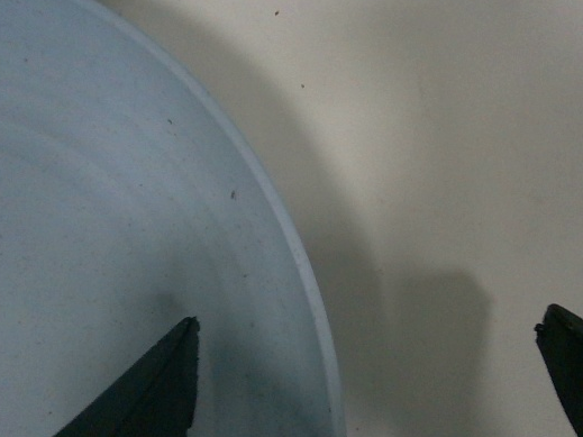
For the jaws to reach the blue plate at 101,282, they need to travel 2 inches left, 0 inches up and 0 inches forward.
